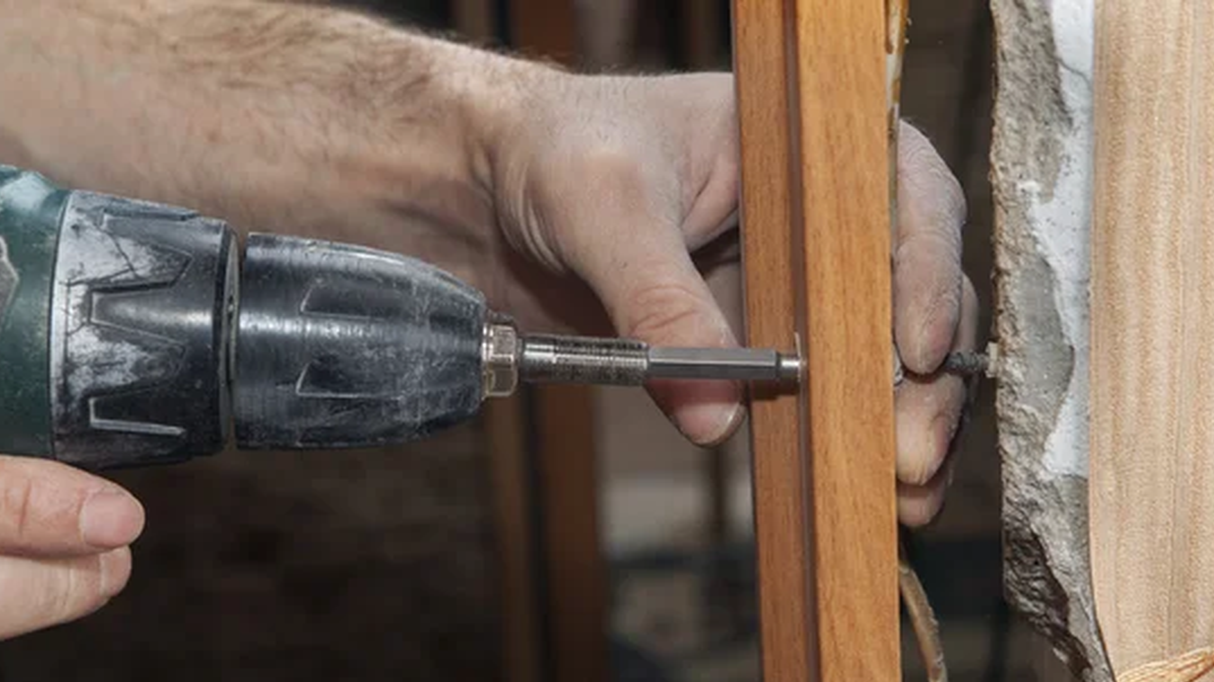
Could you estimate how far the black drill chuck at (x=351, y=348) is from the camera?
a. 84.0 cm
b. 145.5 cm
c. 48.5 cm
c

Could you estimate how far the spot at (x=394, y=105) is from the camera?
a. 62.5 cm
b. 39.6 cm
a

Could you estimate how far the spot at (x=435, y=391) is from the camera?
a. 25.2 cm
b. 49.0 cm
b

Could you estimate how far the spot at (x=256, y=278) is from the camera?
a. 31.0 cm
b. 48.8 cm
b

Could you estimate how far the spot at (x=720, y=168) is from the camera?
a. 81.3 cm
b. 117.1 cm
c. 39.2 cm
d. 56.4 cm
d

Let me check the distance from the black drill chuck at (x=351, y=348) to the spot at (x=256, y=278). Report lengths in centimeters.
2.6 cm

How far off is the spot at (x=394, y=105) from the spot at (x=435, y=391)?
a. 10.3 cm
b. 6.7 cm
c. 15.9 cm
c

